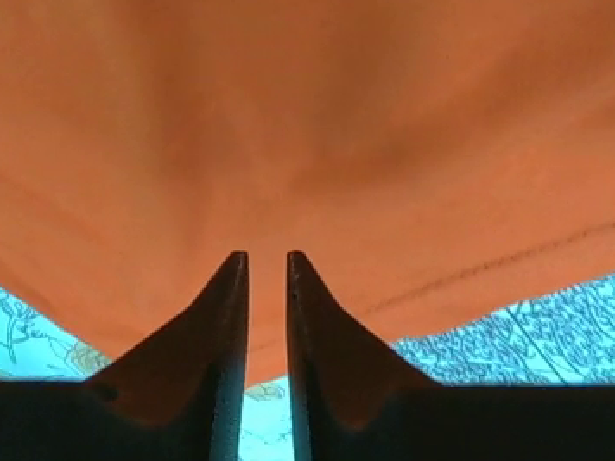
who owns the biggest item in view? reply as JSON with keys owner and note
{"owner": null, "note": "can't tell from the photo"}
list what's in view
orange cloth, patterned blue-and-white surface, dark gripper fingers
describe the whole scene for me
An orange cloth fills most of the frame, with its lower edge visible. Below it is a light blue and white patterned surface. Two dark gripper fingers point up from the bottom of the image.
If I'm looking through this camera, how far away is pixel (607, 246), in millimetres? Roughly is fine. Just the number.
178
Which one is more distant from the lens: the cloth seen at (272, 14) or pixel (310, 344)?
cloth seen at (272, 14)
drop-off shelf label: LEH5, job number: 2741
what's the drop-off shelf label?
The drop-off shelf label is LEH5.
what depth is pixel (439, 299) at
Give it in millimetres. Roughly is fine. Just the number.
206
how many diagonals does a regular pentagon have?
A regular pentagon has five diagonals.
